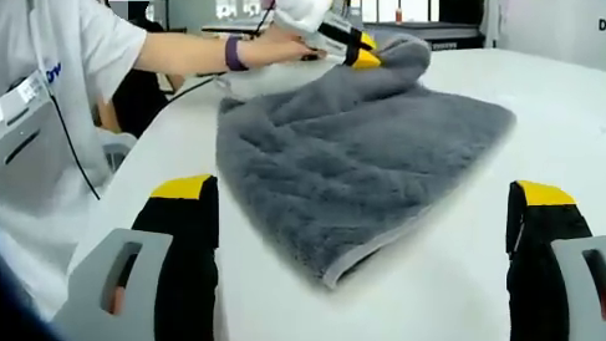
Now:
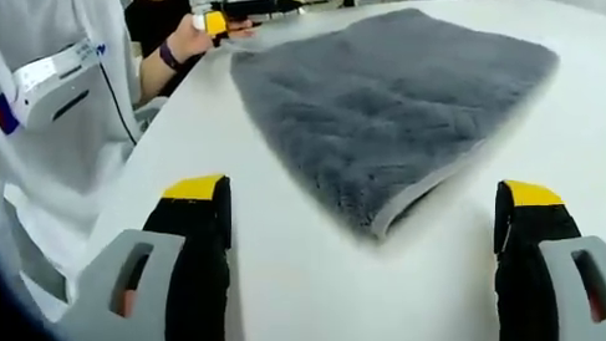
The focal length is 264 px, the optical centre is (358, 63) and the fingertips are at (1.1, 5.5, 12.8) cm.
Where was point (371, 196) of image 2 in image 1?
[324, 253]
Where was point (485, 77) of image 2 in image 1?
[440, 142]
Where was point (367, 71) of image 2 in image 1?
[328, 134]
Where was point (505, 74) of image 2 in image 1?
[460, 137]
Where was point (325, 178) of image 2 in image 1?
[284, 234]
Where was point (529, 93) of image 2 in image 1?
[481, 157]
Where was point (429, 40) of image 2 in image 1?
[388, 102]
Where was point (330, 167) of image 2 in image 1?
[288, 225]
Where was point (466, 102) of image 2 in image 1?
[418, 168]
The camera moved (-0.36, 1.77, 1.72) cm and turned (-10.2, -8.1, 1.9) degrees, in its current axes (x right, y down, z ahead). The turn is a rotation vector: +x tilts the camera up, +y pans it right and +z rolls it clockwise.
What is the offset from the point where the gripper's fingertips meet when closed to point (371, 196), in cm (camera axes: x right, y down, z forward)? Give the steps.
Match in image 1: (324, 253)
Lens distortion: too large to triangulate
Depth: about 12.0 cm
Right of the camera: about 0.7 cm
Down from the camera: about 6.6 cm
Offset = (right, down, depth) - fingertips = (0.7, 6.6, 12.0) - (1.1, 5.5, 12.8) = (-0.4, 1.1, -0.8) cm
Between the fingers? maybe
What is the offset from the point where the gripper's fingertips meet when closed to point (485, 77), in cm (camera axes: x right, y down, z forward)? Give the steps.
Match in image 1: (440, 142)
Lens distortion: too large to triangulate
Depth: about 24.2 cm
Right of the camera: about 12.8 cm
Down from the camera: about 1.4 cm
Offset = (right, down, depth) - fingertips = (12.8, 1.4, 24.2) - (1.1, 5.5, 12.8) = (11.7, -4.1, 11.4) cm
Between the fingers? no
